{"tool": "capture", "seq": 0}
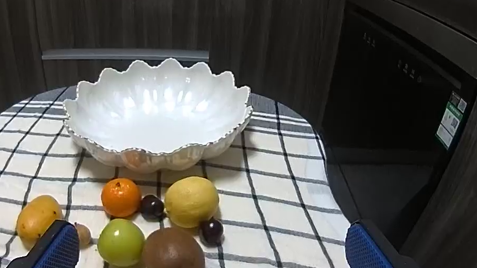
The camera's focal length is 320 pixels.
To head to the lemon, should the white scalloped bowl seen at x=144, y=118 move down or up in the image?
Down
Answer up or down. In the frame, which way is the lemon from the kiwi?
Up
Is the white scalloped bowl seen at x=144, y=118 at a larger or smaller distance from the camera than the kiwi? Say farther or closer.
Farther
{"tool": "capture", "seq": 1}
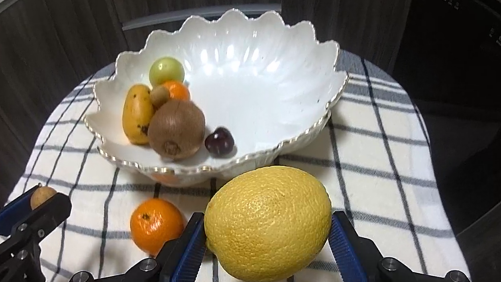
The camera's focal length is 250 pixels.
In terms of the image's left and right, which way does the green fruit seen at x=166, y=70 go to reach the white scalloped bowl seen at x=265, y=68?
Right
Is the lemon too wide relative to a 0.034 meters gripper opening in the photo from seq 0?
Yes
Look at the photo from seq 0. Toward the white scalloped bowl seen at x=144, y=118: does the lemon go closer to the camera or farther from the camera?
Farther
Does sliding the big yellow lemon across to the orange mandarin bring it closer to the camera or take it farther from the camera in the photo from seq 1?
Farther
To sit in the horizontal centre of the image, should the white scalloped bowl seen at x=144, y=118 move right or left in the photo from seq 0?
Right
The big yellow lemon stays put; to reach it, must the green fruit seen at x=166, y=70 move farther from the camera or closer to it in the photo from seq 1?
Closer
